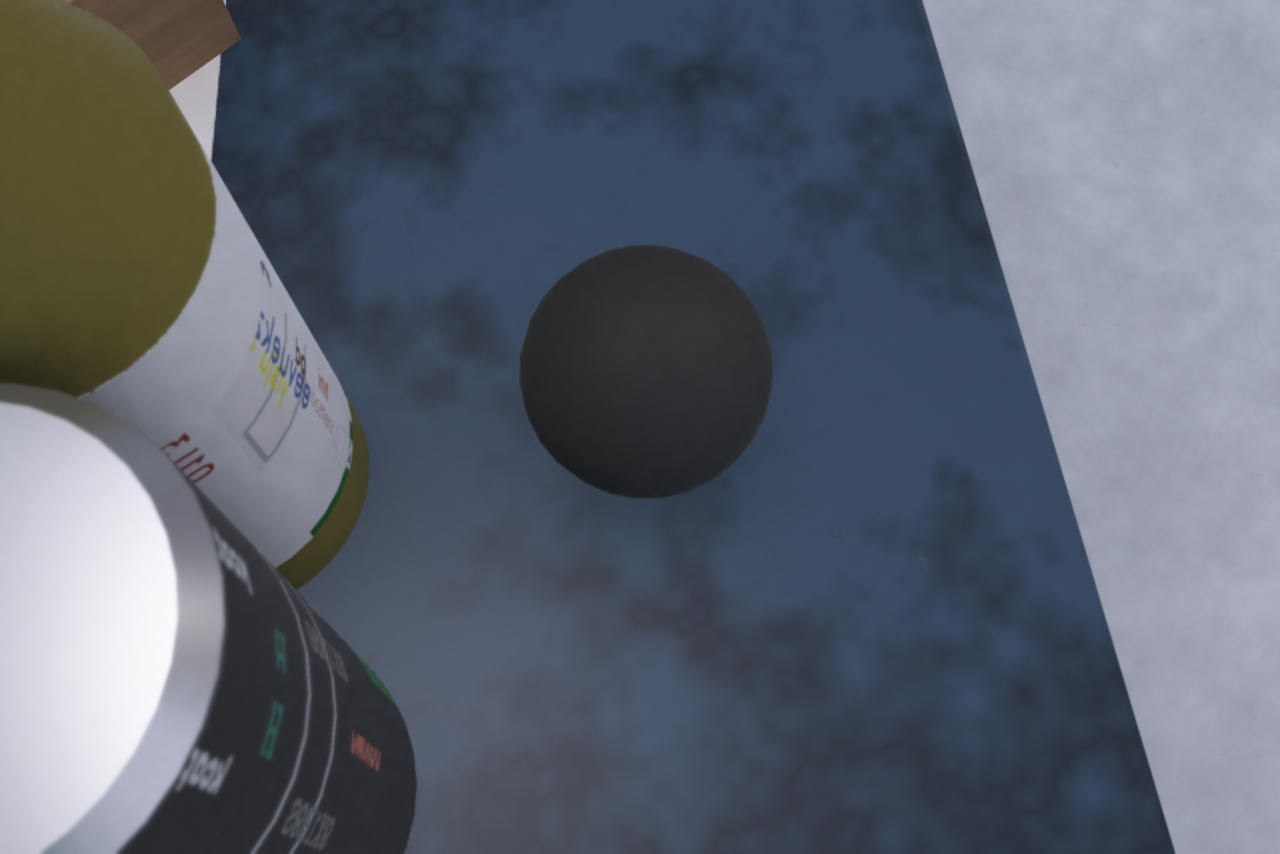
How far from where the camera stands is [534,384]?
26.4cm

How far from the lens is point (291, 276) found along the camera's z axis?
31.6 centimetres

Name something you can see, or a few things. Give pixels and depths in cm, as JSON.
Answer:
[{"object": "ball", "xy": [646, 371], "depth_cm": 25.2}]

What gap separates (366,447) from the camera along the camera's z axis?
0.296 m

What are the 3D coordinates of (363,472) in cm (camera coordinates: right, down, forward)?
(-5.6, 0.9, 29.1)

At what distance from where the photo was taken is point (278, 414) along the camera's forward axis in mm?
240

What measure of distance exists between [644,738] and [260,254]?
114mm

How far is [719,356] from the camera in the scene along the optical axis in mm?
256

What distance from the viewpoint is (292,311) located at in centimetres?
24.8

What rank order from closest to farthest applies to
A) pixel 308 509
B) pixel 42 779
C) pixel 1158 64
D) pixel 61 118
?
pixel 42 779, pixel 61 118, pixel 308 509, pixel 1158 64

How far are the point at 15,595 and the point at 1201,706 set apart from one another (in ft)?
3.024

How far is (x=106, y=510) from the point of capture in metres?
0.165

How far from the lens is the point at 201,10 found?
0.325 m

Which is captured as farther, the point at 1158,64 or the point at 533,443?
the point at 1158,64

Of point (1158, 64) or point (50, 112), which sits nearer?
point (50, 112)

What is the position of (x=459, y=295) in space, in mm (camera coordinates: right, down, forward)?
(-39, -28, 312)

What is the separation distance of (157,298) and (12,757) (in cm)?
6.5

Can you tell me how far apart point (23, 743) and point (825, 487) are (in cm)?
17.2
